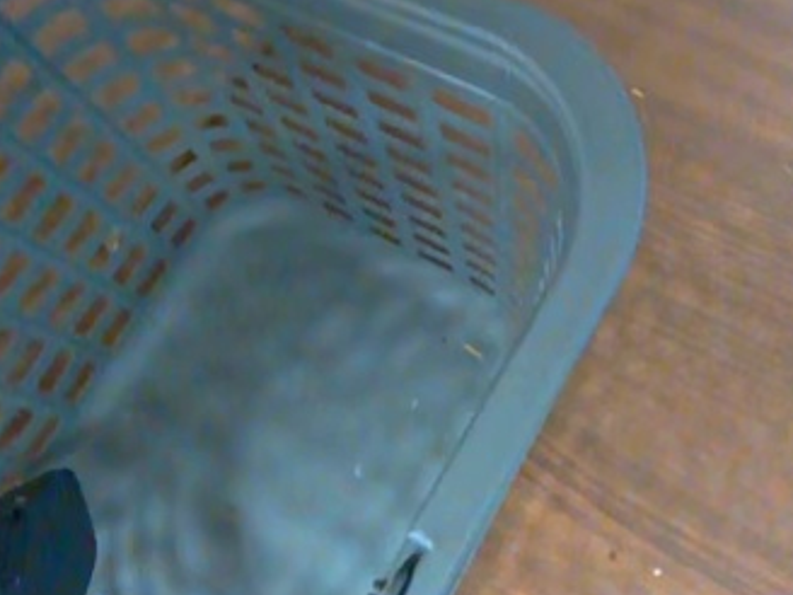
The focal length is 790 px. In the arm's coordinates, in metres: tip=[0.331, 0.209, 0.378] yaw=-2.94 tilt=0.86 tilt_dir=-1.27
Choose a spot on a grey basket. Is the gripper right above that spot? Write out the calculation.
Grey basket: at (581, 209)
Going straight down, the gripper lands at: (553, 554)
Error right in the picture ≈ 0.016 m
Error up in the picture ≈ 0.084 m
Picture right, in the arm's axes = (cos(yaw), sin(yaw)) = (cos(-2.94), sin(-2.94)) = (-0.980, -0.200)
Picture up, in the arm's axes = (-sin(yaw), cos(yaw)) = (0.200, -0.980)
Move = error right × picture right + error up × picture up = 0.016 × (-0.980, -0.200) + 0.084 × (0.200, -0.980) = (0.001, -0.086) m
New position = tip + move = (0.331, 0.209) + (0.001, -0.086) = (0.332, 0.123) m
Distance to move = √(0.001² + (-0.086)²) = 0.086 m
Lined up (within 0.02 m)? 0.086 ≥ 0.02, so no
